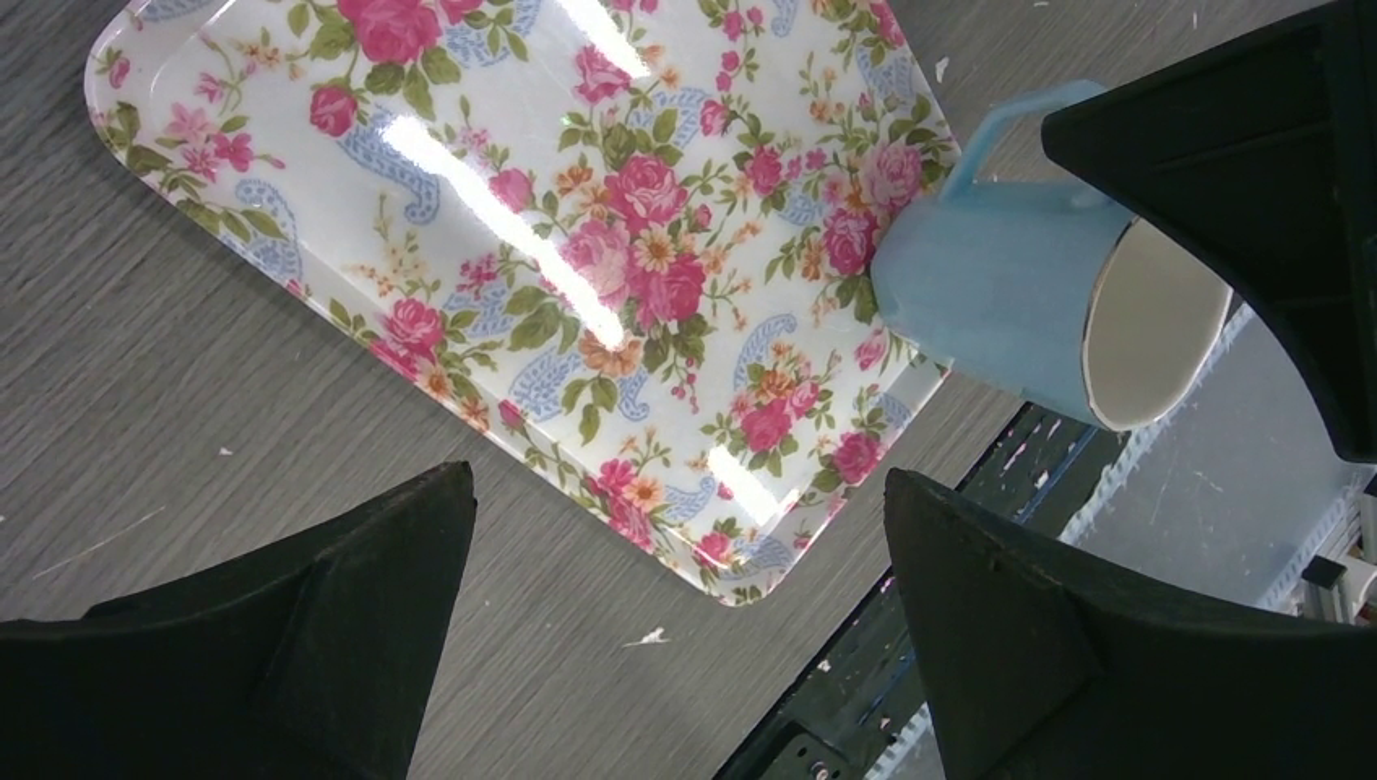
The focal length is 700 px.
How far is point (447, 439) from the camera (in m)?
0.246
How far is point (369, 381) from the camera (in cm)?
22.8
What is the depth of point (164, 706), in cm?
6.2
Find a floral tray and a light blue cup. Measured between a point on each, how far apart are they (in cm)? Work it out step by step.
Floral tray: at (570, 190), depth ≈ 23.5 cm
Light blue cup: at (1035, 285), depth ≈ 23.5 cm
Gap across the image ≈ 15.9 cm
Depth gap = 23.5 - 23.5 = 0.0 cm
Distance = sqrt(gap across the image^2 + depth gap^2) = sqrt(15.9^2 + 0.0^2) = 15.9 cm
